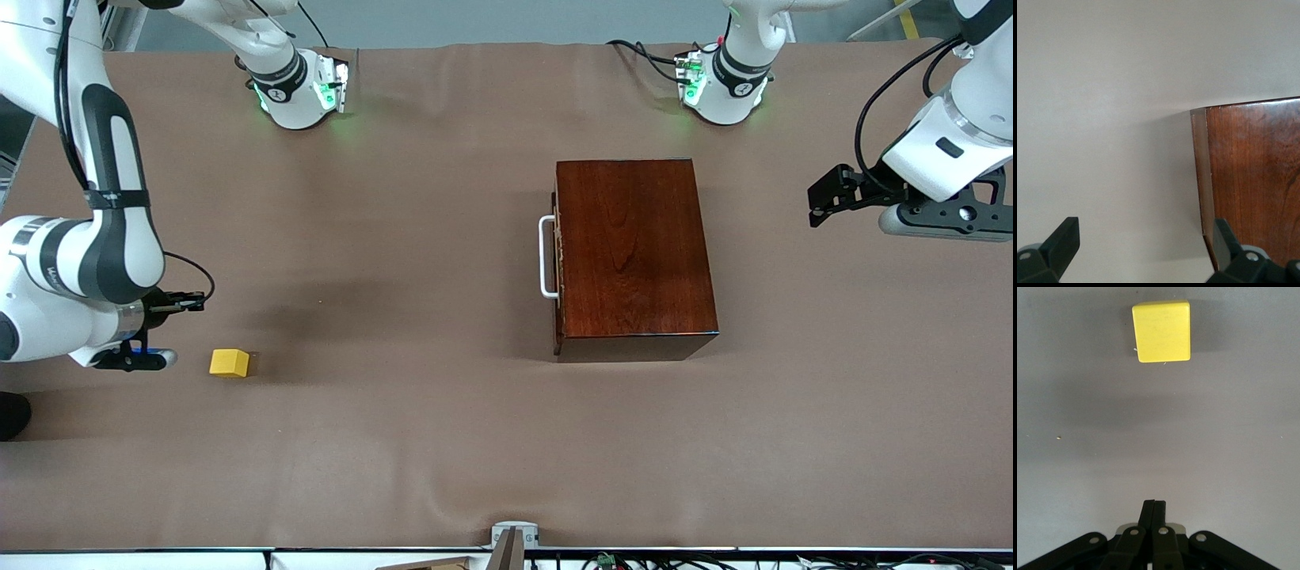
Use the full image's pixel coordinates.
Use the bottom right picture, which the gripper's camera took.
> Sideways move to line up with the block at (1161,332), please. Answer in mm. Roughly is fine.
4 mm right
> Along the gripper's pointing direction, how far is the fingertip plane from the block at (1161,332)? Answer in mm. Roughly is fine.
55 mm
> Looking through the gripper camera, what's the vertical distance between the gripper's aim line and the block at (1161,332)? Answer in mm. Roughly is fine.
140 mm up
